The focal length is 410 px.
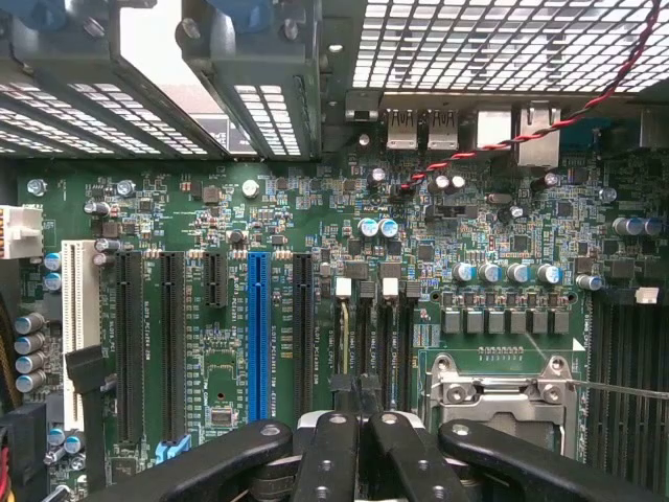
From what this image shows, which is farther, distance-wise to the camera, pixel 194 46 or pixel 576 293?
pixel 576 293

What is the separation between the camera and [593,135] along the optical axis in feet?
0.639

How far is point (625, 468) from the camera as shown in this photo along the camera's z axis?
0.668 feet

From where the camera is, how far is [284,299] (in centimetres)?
20.0

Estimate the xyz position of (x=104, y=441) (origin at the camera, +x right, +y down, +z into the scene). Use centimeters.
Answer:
(-10.9, 8.8, 19.4)

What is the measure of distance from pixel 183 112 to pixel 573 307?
0.194m

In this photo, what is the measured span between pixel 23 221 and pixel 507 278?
226 mm

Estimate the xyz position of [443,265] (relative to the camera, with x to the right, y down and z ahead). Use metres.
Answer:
(0.054, 0.004, 0.200)

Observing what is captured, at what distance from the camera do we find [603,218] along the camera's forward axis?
0.658 ft

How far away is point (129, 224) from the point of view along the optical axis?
0.643 ft

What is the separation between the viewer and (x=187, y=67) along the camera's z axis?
93mm

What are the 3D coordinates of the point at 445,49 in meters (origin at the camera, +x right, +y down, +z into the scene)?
(0.035, -0.064, 0.127)

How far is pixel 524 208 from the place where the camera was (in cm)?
19.9

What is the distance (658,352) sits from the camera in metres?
0.201

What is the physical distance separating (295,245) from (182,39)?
12.0 centimetres

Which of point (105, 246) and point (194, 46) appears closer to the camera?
point (194, 46)

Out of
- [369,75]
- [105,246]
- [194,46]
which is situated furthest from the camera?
[105,246]

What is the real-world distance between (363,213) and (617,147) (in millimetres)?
121

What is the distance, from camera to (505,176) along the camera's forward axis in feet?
0.639

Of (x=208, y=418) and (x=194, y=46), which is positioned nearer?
(x=194, y=46)

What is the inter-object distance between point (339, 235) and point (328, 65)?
82 mm

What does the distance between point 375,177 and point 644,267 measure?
0.456 ft

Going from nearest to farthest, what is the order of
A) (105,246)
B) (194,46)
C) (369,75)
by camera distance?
1. (194,46)
2. (369,75)
3. (105,246)
